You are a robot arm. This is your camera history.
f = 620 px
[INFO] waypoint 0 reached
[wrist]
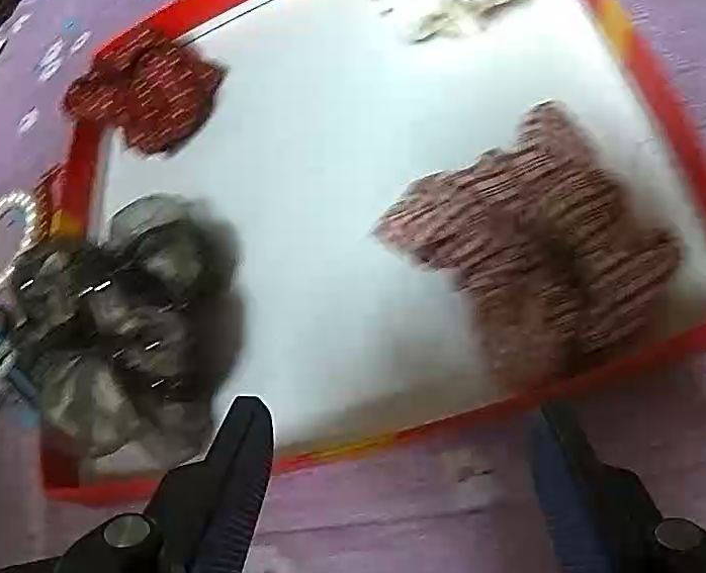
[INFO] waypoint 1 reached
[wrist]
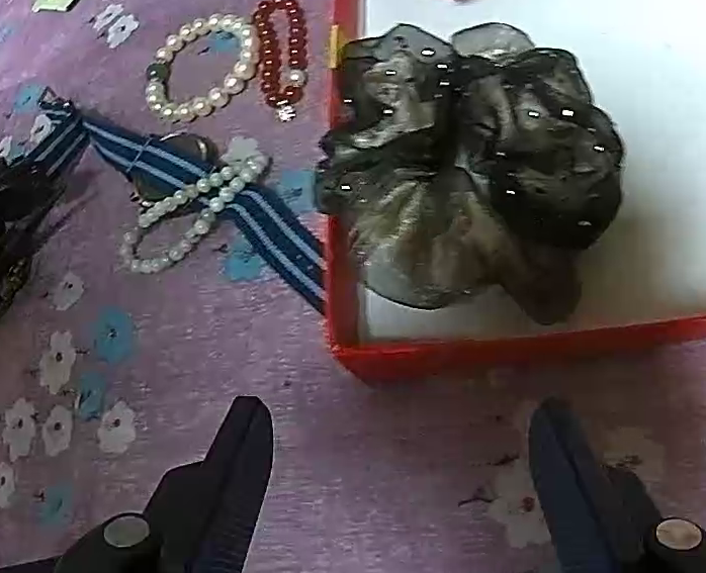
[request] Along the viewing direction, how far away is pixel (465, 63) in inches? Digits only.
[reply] 7.2
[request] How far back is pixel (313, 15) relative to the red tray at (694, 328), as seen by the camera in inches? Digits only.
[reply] 5.2
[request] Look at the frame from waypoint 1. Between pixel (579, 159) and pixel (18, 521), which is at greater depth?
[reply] pixel (18, 521)
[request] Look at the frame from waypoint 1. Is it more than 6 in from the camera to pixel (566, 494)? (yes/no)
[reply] No.
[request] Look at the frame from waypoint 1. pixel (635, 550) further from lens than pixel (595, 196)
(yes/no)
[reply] No.
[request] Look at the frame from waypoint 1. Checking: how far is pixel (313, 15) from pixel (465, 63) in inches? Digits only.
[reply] 5.6
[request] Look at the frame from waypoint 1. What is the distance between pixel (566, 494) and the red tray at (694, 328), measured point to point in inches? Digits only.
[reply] 3.8
